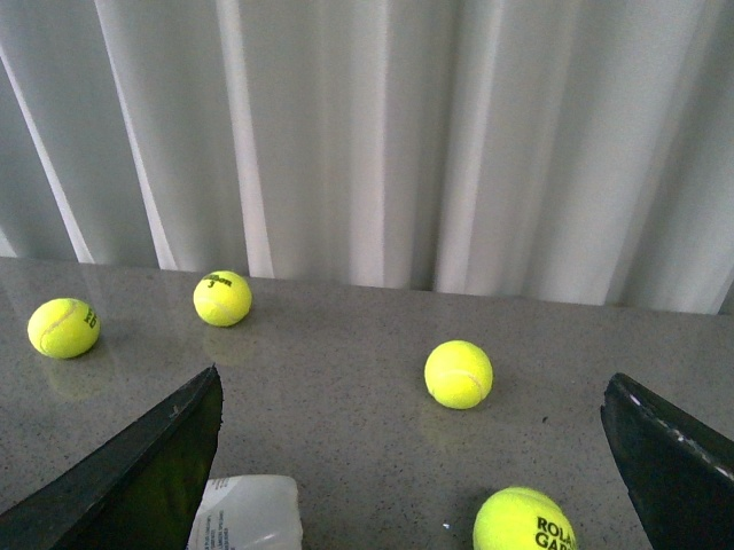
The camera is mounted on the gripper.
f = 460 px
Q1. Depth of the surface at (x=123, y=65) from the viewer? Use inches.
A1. 20.8 in

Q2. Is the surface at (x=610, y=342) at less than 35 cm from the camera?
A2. nope

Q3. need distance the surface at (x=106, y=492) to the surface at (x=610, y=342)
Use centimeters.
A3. 61.7 cm

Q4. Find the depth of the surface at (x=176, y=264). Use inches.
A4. 27.3 in

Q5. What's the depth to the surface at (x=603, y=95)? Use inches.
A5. 20.5 in

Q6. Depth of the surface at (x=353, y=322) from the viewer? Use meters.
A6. 0.599 m

